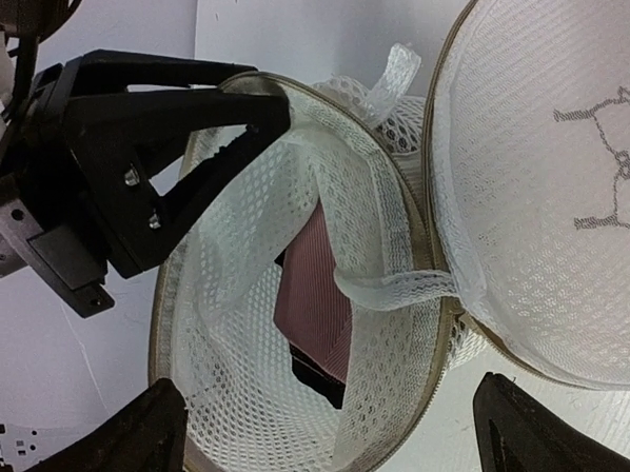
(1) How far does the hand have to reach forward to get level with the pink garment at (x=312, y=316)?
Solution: approx. 74 millimeters
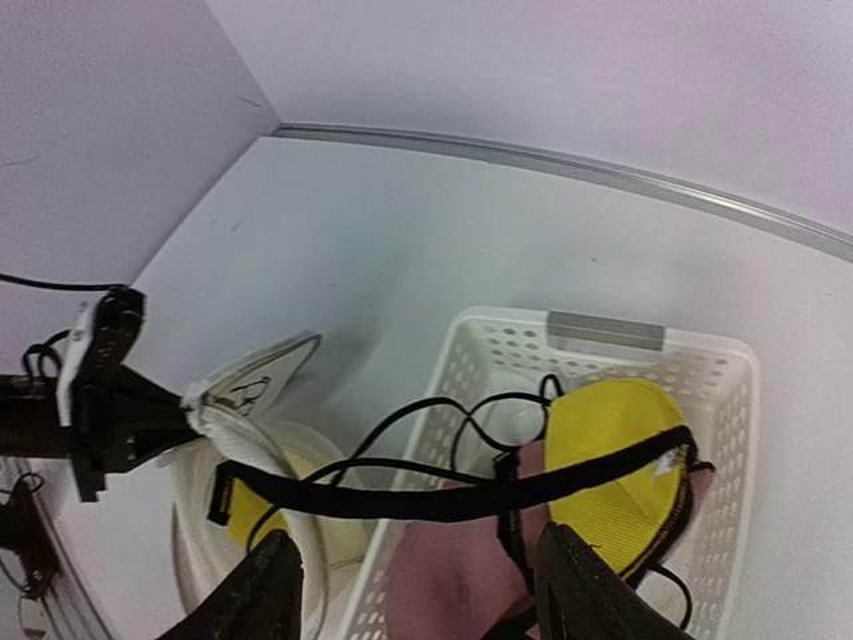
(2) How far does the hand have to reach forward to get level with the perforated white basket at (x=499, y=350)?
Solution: approx. 231 millimeters
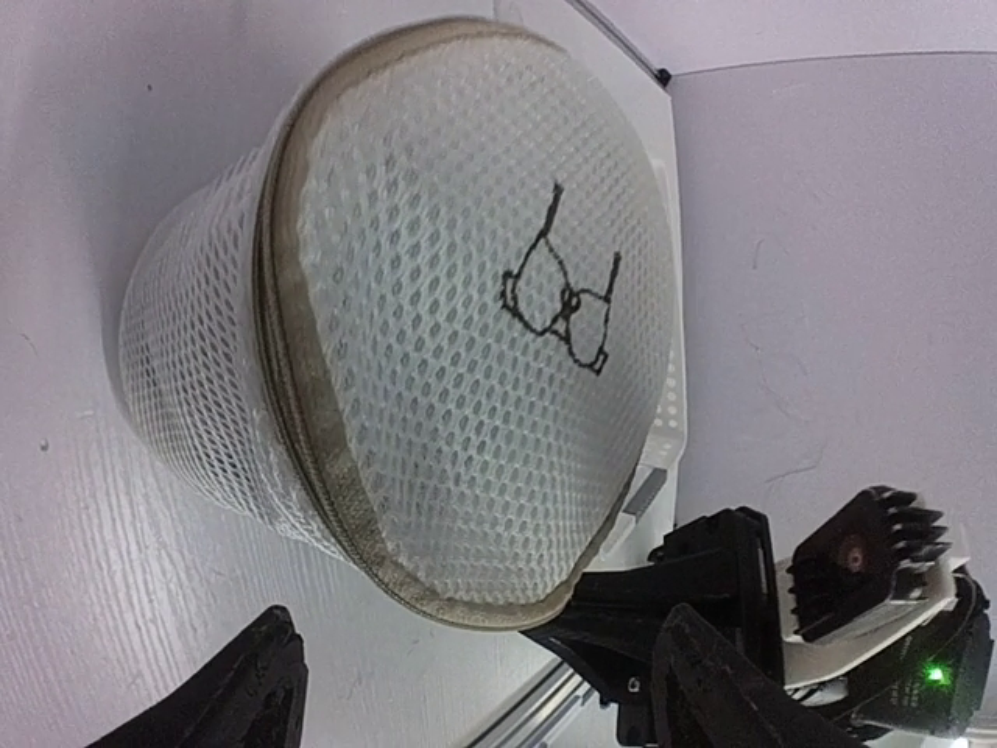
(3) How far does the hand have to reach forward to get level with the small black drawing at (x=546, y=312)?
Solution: approx. 61 millimeters
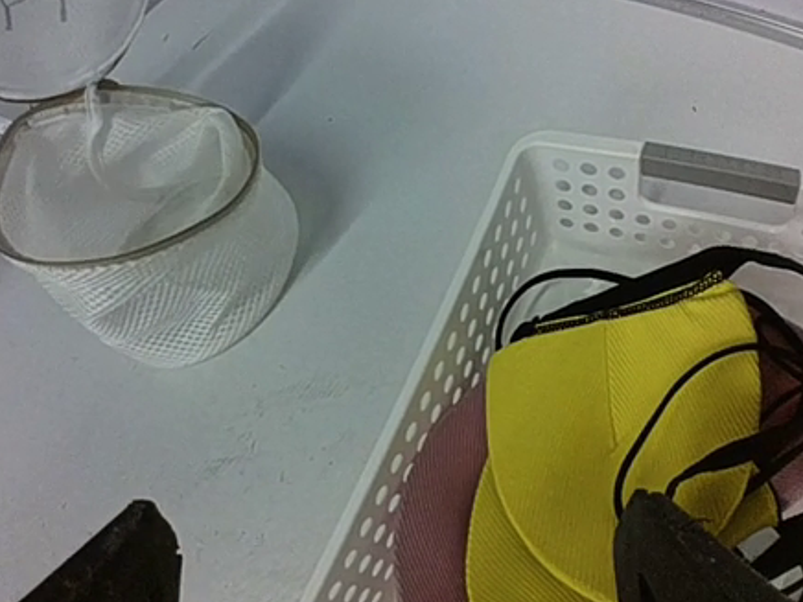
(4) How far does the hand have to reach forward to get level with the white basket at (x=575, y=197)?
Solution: approx. 236 millimeters
